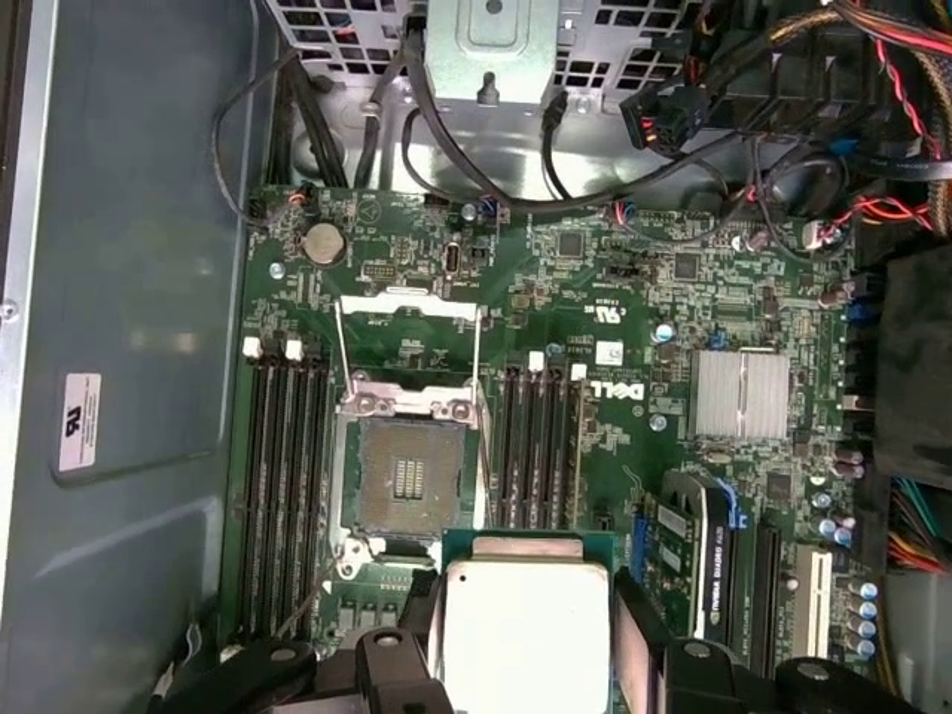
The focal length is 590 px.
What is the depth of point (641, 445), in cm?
29.1
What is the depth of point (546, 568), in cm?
14.7
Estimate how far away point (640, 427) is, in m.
0.29
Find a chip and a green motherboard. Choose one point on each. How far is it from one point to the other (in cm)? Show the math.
Chip: at (686, 261), depth ≈ 29.3 cm
Green motherboard: at (652, 380), depth ≈ 29.2 cm
Difference in the image plane ≈ 6.2 cm
Depth difference = 29.3 − 29.2 = 0.1 cm
Distance = √(difference in the image plane² + depth difference²) = √(6.2² + 0.1²) = 6.2 cm
